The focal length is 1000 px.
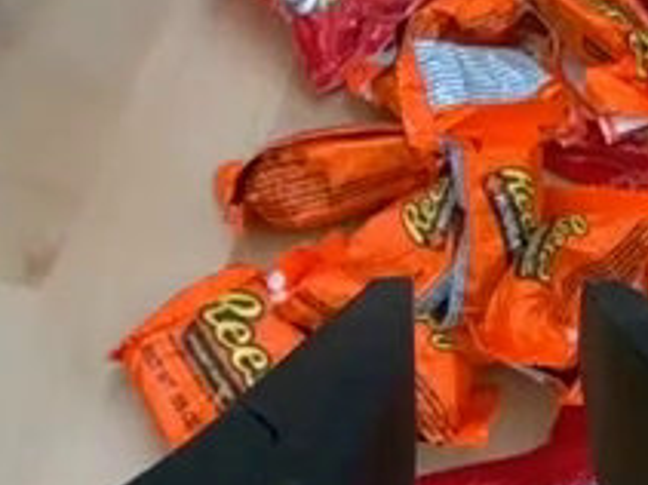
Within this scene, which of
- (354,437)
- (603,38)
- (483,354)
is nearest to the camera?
(354,437)

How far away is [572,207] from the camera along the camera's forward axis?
288mm

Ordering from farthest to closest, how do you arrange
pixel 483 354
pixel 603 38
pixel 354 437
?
pixel 603 38 → pixel 483 354 → pixel 354 437

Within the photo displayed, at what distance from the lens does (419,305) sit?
0.286 meters

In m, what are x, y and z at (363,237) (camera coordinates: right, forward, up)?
(0.013, 0.298, 0.002)

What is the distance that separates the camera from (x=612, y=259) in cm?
27.8

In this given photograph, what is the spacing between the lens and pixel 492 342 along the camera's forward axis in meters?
0.262

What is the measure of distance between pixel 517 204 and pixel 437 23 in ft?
0.248

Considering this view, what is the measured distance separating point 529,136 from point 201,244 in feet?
0.339

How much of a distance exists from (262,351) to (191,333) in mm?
19

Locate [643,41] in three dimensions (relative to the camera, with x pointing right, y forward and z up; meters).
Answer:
(0.106, 0.316, 0.066)

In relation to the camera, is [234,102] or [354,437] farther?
[234,102]

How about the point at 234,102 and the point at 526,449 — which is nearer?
the point at 526,449

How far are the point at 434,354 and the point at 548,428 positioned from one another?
0.157 feet

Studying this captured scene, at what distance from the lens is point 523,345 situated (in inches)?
10.15

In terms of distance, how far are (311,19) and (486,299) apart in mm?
118

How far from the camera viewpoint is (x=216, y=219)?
0.310 meters

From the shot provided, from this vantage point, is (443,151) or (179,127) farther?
(179,127)

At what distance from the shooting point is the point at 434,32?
318 mm

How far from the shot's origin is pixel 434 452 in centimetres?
28.1

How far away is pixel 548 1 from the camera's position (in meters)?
0.324

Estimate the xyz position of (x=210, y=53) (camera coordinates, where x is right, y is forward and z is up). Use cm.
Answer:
(-3.8, 34.0, 6.5)

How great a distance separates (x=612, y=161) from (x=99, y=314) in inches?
6.57
